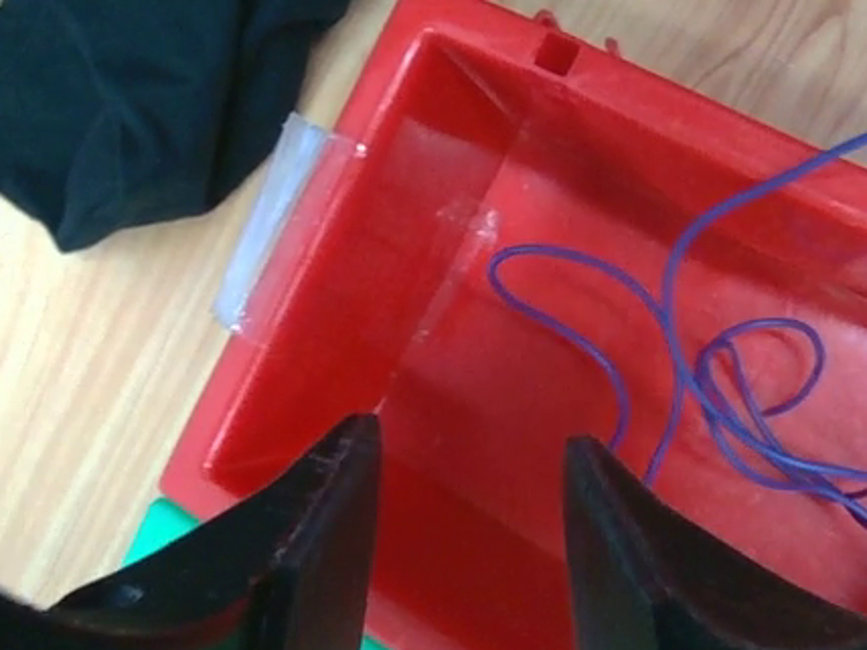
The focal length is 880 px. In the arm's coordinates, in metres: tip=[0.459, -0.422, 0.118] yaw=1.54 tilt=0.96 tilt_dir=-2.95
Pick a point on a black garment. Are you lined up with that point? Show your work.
Black garment: pixel (114, 96)
Spot straight below the gripper: (576, 425)
Error right in the image ≈ -0.103 m
Error up in the image ≈ 0.080 m
Image right, in the arm's axes = (cos(yaw), sin(yaw)) = (cos(1.54), sin(1.54)) = (0.031, 1.000)
Image up, in the arm's axes = (-sin(yaw), cos(yaw)) = (-1.000, 0.031)
Move = error right × image right + error up × image up = -0.103 × (0.031, 1.000) + 0.080 × (-1.000, 0.031) = (-0.083, -0.101) m
New position = tip + move = (0.459, -0.422) + (-0.083, -0.101) = (0.376, -0.523) m
Length of the move = √((-0.083)² + (-0.101)²) = 0.131 m
Lined up (within 0.02 m)? 0.131 ≥ 0.02, so no
